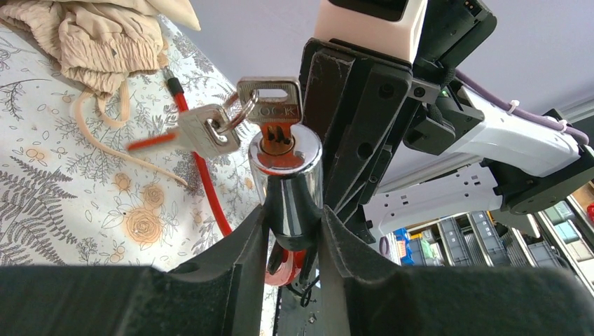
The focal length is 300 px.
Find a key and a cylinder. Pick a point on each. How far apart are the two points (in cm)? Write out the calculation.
Key: pixel (277, 111), depth ≈ 10.3 cm
Cylinder: pixel (287, 173), depth ≈ 10.6 cm
Difference in the image plane ≈ 2.1 cm
Depth difference = 10.6 - 10.3 = 0.3 cm
Distance = √(difference in the image plane² + depth difference²) = √(2.1² + 0.3²) = 2.1 cm
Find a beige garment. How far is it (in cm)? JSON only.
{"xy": [101, 38], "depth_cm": 34.4}
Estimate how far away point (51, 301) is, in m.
0.03
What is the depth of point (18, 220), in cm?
25.2
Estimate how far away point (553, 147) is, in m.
0.34
